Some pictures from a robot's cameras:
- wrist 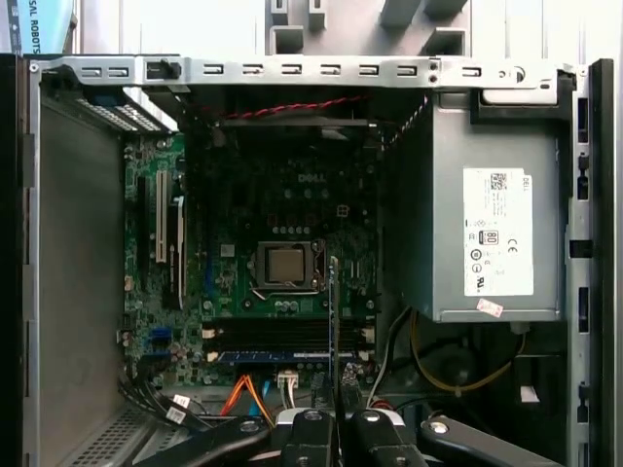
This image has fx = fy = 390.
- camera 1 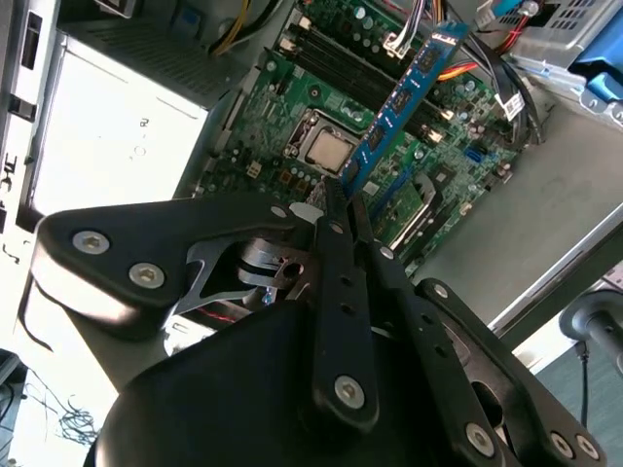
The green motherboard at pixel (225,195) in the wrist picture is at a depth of 37 centimetres.
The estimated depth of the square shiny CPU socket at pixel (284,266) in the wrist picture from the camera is 37 centimetres.
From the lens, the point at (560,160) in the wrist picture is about 23 centimetres away.
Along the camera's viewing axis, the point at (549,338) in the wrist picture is 26 centimetres out.
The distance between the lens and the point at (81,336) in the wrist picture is 31 centimetres.
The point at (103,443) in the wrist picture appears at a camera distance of 31 centimetres.
